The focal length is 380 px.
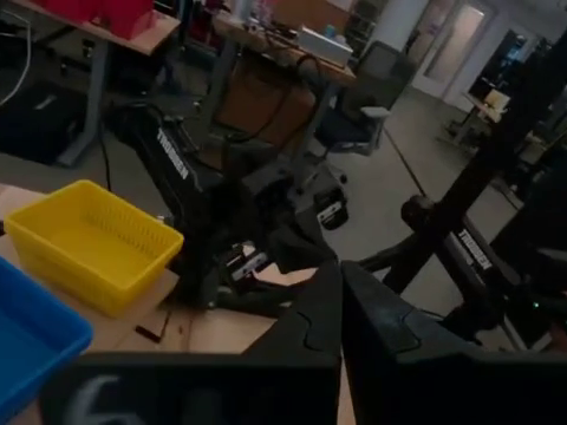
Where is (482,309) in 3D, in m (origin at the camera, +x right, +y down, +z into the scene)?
(0.408, 0.200, 0.753)

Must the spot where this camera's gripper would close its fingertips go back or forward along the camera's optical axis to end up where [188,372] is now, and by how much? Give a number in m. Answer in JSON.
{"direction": "back", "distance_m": 0.074}

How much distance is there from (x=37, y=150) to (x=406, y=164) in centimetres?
353.0

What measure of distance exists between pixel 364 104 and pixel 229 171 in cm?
248.4

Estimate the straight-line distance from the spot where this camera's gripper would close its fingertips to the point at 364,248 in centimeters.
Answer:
262.8

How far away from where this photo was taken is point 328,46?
6.606 ft

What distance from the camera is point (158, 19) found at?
2.249 metres

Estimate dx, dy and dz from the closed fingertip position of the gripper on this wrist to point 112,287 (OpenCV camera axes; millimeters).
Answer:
(-190, 56, 291)

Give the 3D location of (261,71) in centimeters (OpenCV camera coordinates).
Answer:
(-11.7, -77.9, 212.9)

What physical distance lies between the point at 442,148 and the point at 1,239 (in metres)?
5.546

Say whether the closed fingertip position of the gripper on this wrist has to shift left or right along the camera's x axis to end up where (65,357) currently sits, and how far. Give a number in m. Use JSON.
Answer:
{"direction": "left", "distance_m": 0.202}

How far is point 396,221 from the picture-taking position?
317.0cm

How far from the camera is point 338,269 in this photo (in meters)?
0.098

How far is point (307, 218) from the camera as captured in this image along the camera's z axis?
45.4 cm

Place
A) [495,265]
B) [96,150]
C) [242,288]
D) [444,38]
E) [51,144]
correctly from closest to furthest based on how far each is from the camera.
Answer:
[242,288] < [495,265] < [51,144] < [96,150] < [444,38]

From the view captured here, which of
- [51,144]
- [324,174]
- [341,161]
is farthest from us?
[341,161]

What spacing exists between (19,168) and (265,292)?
1.904 m

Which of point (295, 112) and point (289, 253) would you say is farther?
point (295, 112)

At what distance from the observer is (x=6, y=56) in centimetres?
255.7

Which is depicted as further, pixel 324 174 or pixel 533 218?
pixel 324 174

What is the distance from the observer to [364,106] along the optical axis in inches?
102.16

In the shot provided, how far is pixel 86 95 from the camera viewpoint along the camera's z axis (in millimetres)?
2483

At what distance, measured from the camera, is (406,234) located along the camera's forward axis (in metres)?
3.066

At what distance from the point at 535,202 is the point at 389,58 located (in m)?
1.465

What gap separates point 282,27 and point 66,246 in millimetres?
1995

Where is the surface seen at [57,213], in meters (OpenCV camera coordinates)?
(-0.268, 0.001, 0.471)

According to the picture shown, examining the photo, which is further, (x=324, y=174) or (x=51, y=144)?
(x=324, y=174)
